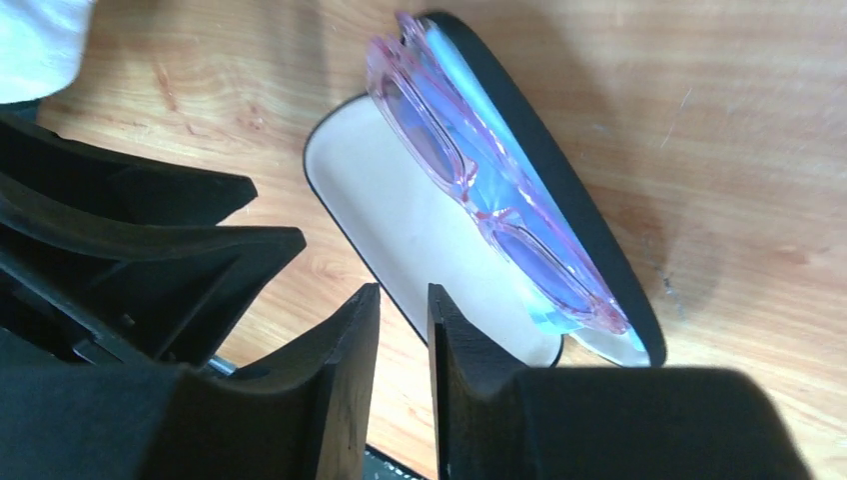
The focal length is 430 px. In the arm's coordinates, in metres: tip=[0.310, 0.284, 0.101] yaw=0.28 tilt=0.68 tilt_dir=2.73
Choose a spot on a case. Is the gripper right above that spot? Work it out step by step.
Case: pixel (410, 230)
Spot straight below the gripper: (493, 216)
Error right in the picture ~ -0.042 m
Error up in the picture ~ -0.014 m
Picture right, in the arm's axes = (cos(yaw), sin(yaw)) = (cos(0.28), sin(0.28)) = (0.961, 0.276)
Picture up, in the arm's axes = (-sin(yaw), cos(yaw)) = (-0.276, 0.961)
Move = error right * picture right + error up * picture up = -0.042 * (0.961, 0.276) + (-0.014) * (-0.276, 0.961) = (-0.036, -0.025) m
Goal = tip + move = (0.310, 0.284) + (-0.036, -0.025) = (0.274, 0.259) m
Length of the move = sqrt((-0.036)**2 + (-0.025)**2) = 0.044 m
Lined up (within 0.02 m)? 0.044 >= 0.02, so no
